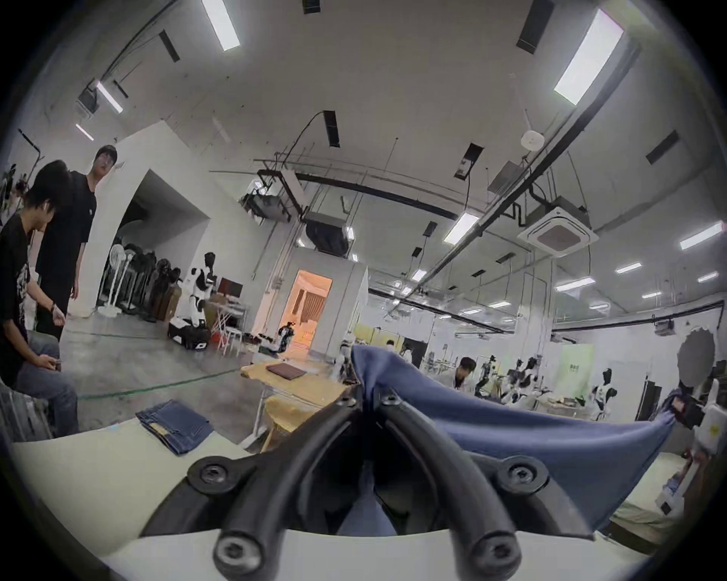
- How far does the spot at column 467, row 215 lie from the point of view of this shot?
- 3.19 m
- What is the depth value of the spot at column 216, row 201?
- 3.78 m
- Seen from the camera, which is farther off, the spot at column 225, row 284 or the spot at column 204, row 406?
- the spot at column 225, row 284
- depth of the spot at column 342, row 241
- 5.69 m
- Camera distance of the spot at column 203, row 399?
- 1.61 m
